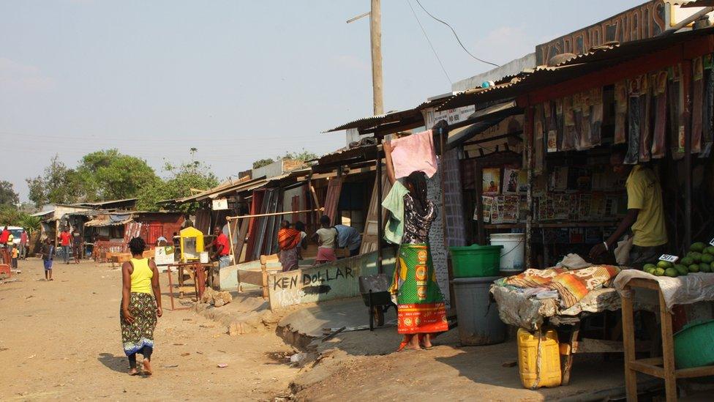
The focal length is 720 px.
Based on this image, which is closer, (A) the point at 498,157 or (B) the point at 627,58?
(B) the point at 627,58

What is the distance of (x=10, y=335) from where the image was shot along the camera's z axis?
13609mm

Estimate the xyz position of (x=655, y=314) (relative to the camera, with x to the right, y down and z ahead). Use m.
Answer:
(2.45, 0.93, 5.89)

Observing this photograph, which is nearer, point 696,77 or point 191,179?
point 696,77

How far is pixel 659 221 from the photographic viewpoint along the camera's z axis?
657 centimetres

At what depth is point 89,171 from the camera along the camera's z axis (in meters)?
76.5

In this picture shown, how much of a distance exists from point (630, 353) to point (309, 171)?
474 inches

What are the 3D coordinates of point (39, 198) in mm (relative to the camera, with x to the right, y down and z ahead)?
(-32086, -296, 72500)

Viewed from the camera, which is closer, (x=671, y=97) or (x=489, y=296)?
(x=671, y=97)

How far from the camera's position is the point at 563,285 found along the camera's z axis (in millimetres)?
5840

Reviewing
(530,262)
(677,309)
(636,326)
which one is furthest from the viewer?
(530,262)

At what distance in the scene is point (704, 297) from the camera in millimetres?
5223

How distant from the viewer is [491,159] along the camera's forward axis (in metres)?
8.98

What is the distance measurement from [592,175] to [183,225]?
18.8 metres

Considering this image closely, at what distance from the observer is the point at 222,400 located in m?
8.10

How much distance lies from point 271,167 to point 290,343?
1560 cm

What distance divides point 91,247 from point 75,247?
21.2ft

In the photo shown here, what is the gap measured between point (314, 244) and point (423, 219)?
10.1m

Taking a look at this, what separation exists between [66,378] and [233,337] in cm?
342

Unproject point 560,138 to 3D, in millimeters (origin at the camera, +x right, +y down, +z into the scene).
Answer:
(2179, -667, 7691)

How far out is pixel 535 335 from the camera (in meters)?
5.82

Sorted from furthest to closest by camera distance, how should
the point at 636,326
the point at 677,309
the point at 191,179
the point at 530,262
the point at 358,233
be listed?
the point at 191,179
the point at 358,233
the point at 530,262
the point at 636,326
the point at 677,309

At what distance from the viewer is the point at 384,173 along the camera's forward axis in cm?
1366
